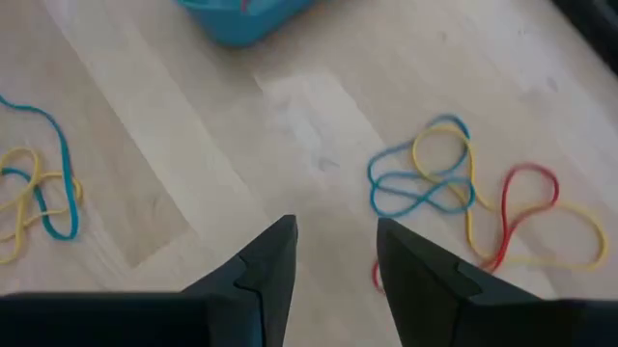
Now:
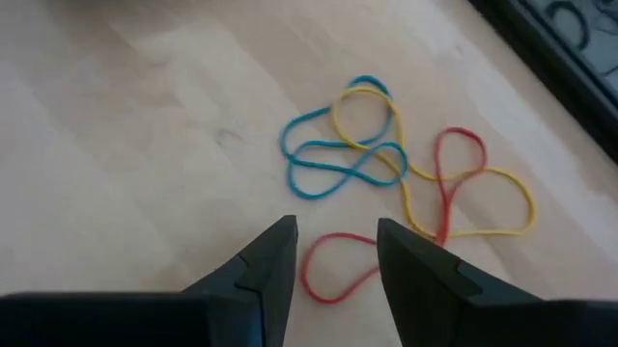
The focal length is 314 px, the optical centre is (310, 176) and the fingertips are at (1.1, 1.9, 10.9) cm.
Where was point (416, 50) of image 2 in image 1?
[503, 87]
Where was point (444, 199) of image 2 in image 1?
[505, 228]
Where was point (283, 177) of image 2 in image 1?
[366, 199]
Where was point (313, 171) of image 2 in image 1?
[391, 195]
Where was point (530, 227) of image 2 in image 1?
[598, 264]
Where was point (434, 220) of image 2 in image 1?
[492, 245]
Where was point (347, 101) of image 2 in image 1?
[427, 138]
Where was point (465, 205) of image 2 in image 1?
[528, 236]
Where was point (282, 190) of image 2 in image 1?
[365, 209]
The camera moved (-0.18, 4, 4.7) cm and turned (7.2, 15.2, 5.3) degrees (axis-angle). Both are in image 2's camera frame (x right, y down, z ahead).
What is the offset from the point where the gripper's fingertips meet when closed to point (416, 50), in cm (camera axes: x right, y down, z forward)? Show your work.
In image 1: (503, 87)
Lens distortion: small
Without the rotation = (503, 87) rotated by (-7.2, -15.2, -5.3) degrees = (393, 124)
Disparity in y = 124 - 50 = 74 px
Pixels from centre = 124 - 176 = -52 px
Depth = (focal length * move down - pixels from centre * move ahead) / disparity = (314 * 4 - (-52) * 4.7) / 74 = (1256 - (-244.4)) / 74 = 1500.4 / 74 = 20.3 cm
Right of the camera = (x - centre x) * depth / focal length = (416 - 310) * 20.3 / 314 = 6.9 cm
Down from the camera = (y - centre y) * depth / focal length = (50 - 176) * 20.3 / 314 = -8.1 cm
Offset = (right, down, depth) - fingertips = (6.9, -8.1, 20.3) - (1.1, 1.9, 10.9) = (5.8, -10.0, 9.4) cm
If I closed now, would that point be between the fingertips? no
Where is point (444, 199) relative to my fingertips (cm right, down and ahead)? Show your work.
In image 1: (505, 228)
Lens distortion: small
Without the rotation = (505, 228) rotated by (-7.2, -15.2, -5.3) degrees = (412, 248)
Disparity in y = 248 - 199 = 49 px
Pixels from centre = 248 - 176 = 72 px
Depth = (focal length * move down - pixels from centre * move ahead) / disparity = (314 * 4 - 72 * 4.7) / 49 = (1256 - 338.4) / 49 = 917.6 / 49 = 18.7 cm
Right of the camera = (x - centre x) * depth / focal length = (444 - 310) * 18.7 / 314 = 8.0 cm
Down from the camera = (y - centre y) * depth / focal length = (199 - 176) * 18.7 / 314 = 1.4 cm
Offset = (right, down, depth) - fingertips = (8.0, 1.4, 18.7) - (1.1, 1.9, 10.9) = (6.9, -0.5, 7.8) cm
If I closed now, would that point be between the fingertips? no
